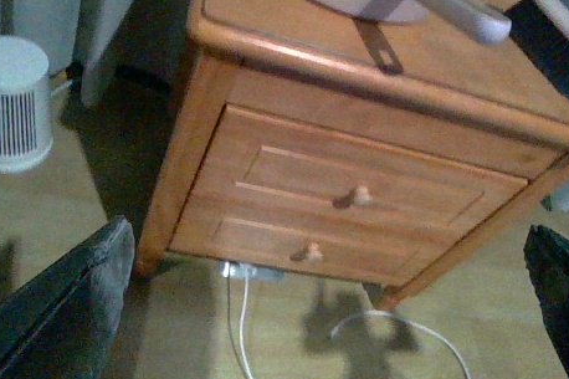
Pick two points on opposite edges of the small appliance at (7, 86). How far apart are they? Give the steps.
True span ~ 21.8 cm
Opposite edges: (6, 35), (9, 173)
Span in the image = sqrt((9 - 6)**2 + (173 - 35)**2) = 138 px
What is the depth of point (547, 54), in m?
0.567
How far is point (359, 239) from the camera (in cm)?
66.5
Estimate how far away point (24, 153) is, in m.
0.785
